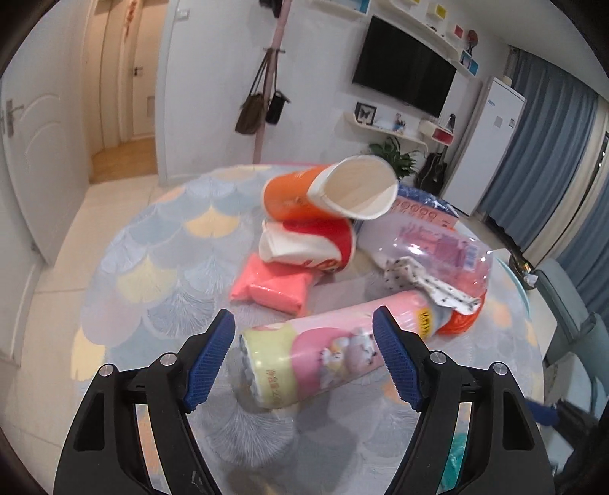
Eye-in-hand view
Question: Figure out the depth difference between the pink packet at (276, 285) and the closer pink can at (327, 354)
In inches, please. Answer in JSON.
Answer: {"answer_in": 2.2}

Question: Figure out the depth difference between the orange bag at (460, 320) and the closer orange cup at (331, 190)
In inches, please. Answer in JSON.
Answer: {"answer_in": 1.6}

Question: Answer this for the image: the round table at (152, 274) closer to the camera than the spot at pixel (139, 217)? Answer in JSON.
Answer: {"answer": true}

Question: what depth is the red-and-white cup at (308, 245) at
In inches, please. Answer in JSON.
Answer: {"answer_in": 6.5}

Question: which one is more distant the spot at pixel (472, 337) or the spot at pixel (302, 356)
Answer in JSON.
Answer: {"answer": "spot at pixel (472, 337)"}

